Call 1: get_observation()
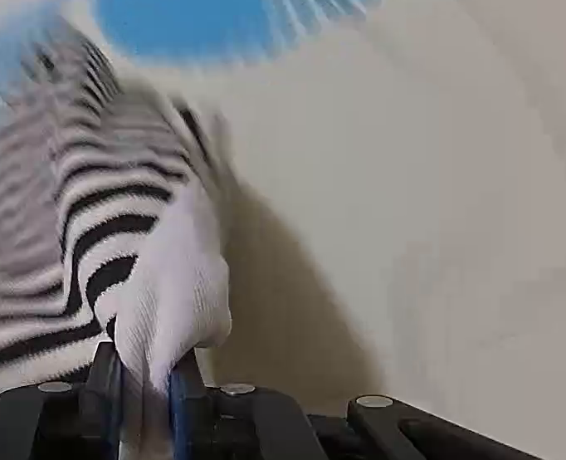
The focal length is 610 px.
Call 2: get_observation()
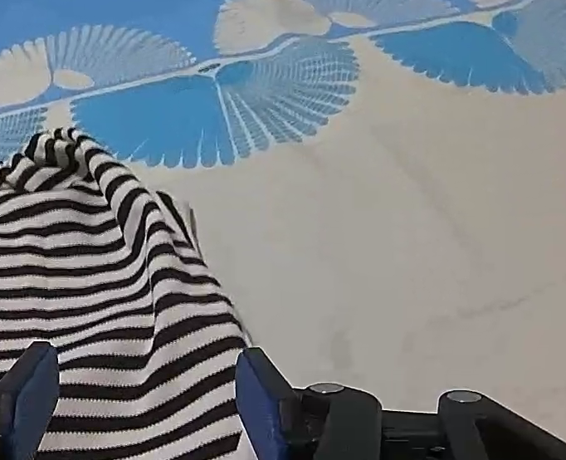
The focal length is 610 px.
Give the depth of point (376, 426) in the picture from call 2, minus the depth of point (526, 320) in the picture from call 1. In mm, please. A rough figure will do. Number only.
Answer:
-156
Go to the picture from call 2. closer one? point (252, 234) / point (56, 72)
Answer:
point (252, 234)
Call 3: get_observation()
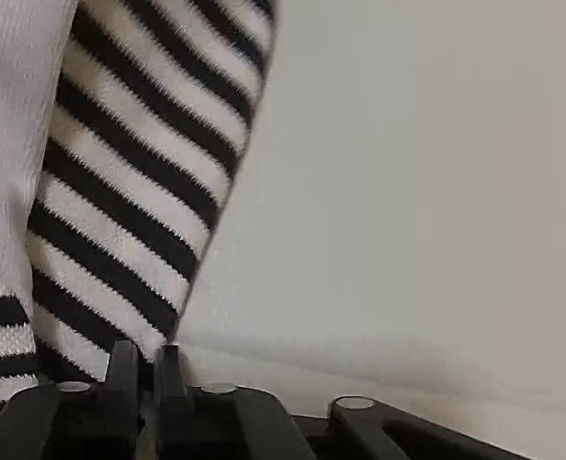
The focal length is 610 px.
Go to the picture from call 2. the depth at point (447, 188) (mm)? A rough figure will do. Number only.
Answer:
417
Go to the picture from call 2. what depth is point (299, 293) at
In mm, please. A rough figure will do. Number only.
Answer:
355
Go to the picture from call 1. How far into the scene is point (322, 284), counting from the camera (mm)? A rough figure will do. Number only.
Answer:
278
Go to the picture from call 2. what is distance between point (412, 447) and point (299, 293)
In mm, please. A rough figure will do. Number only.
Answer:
266
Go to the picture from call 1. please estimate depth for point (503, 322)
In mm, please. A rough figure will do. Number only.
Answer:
247
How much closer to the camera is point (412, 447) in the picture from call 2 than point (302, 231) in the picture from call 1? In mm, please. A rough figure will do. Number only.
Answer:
204
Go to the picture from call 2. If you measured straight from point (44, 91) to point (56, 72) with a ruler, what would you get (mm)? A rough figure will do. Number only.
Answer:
39
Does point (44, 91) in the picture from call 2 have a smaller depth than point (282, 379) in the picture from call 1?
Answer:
Nope
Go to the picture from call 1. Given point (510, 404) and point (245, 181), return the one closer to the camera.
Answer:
point (510, 404)
